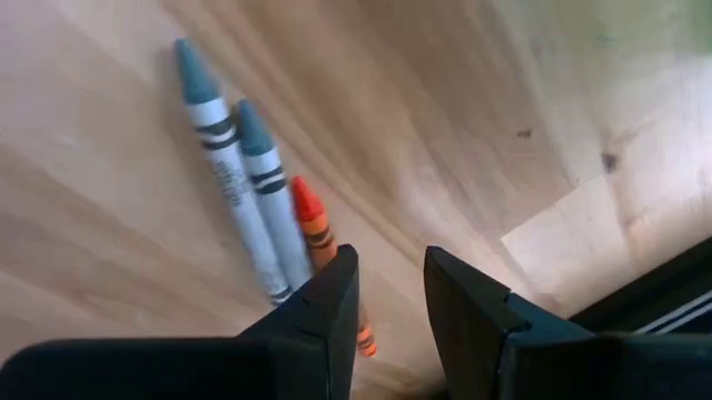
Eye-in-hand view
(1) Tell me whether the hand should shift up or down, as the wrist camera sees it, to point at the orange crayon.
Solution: Up.
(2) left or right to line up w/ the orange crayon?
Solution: Left.
